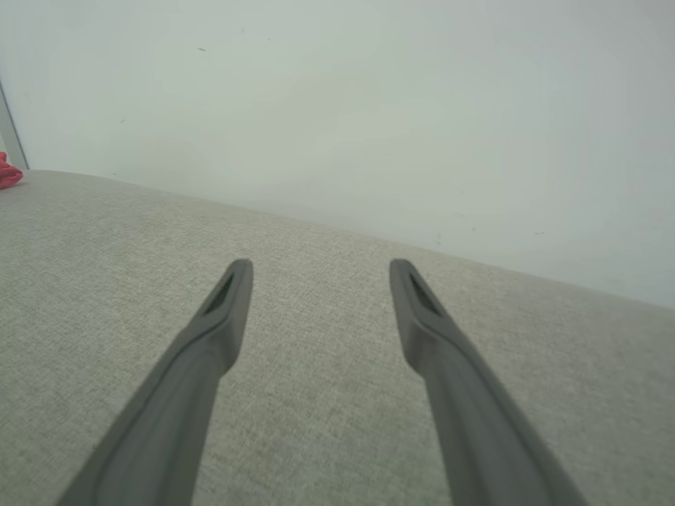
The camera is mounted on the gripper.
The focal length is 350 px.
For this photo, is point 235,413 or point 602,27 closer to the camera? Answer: Point 235,413.
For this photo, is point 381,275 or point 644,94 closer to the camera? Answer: Point 381,275.
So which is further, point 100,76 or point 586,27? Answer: Point 100,76.
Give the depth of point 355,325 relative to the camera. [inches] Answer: 7.7 inches.
